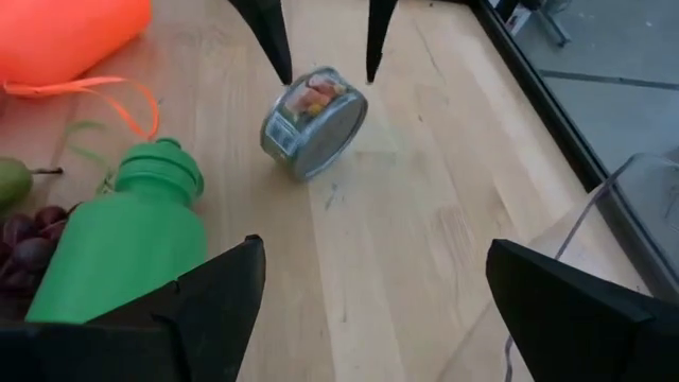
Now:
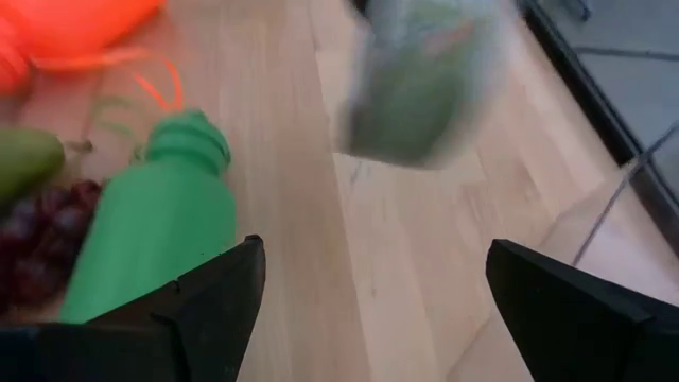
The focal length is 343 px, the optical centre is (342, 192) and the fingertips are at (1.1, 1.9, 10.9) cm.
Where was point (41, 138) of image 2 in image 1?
[8, 167]
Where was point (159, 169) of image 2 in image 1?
[128, 198]
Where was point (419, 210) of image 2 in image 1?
[393, 235]
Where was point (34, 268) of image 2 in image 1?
out of view
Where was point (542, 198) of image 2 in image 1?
[514, 225]
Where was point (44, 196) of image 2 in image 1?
[5, 226]
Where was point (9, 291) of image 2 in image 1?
out of view
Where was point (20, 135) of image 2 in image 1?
out of view
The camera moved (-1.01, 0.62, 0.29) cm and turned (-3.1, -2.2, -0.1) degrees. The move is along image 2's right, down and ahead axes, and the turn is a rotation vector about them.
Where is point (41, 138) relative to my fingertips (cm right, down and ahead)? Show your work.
Same point in image 1: (8, 167)
Lens distortion: small, but the shift is too small to rely on once the turn is undone
Depth ≈ 21.5 cm
Right of the camera ≈ -19.1 cm
Down from the camera ≈ -3.4 cm
From the fingertips = (right, down, depth) − fingertips = (-19.1, -3.4, 21.5) − (1.1, 1.9, 10.9) = (-20.2, -5.3, 10.6) cm
Between the fingers? no
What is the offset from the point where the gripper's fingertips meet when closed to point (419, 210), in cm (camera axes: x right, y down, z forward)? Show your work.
Same point in image 1: (393, 235)
Lens distortion: small
Corrected for the turn = (393, 235) rotated by (3.1, 2.2, 0.1) degrees = (406, 217)
Disparity in x = 406 − 419 = -13 px
Pixels from centre = 406 − 342 = 64 px
Depth = (focal length × move right − pixels from centre × move ahead) / disparity = (343 × (-1.01) − 64 × 0.29) / (-13) = (-346.43 − 18.56) / (-13) = -364.99 / (-13) = 28.1 cm
Right of the camera = (x − centre x) × depth / focal length = (419 − 342) × 28.1 / 343 = 6.3 cm
Down from the camera = (y − centre y) × depth / focal length = (210 − 192) × 28.1 / 343 = 1.5 cm
From the fingertips = (right, down, depth) − fingertips = (6.3, 1.5, 28.1) − (1.1, 1.9, 10.9) = (5.2, -0.4, 17.2) cm
Between the fingers? no
